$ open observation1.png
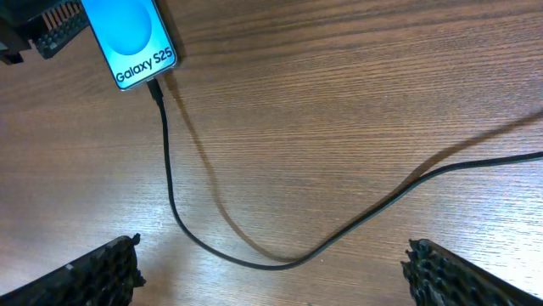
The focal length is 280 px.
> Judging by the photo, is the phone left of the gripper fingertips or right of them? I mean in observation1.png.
left
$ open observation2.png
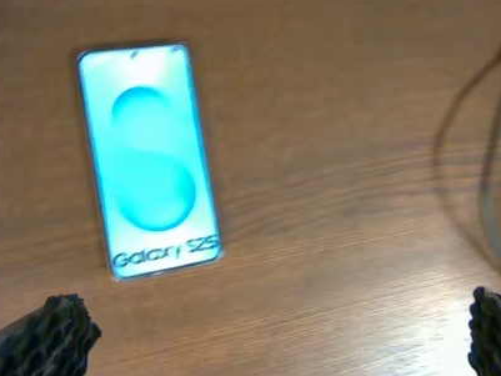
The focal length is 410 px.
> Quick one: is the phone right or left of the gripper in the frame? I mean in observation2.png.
left
